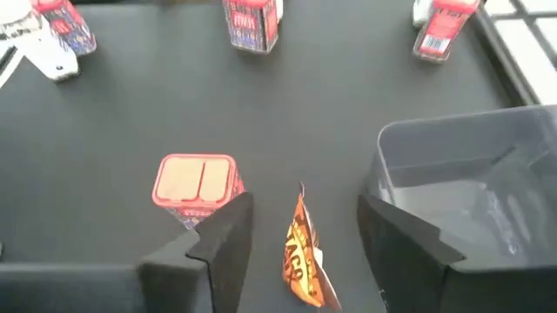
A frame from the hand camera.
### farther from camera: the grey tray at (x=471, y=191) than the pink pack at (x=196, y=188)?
yes

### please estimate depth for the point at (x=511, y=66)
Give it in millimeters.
I'd estimate 368 mm.

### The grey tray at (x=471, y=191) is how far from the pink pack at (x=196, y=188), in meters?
Roughly 0.284 m in a straight line.

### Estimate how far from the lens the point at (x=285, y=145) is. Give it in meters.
It's about 0.345 m away.

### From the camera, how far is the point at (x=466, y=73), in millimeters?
I'd estimate 386 mm.

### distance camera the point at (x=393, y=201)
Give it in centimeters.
Around 22.2 cm.

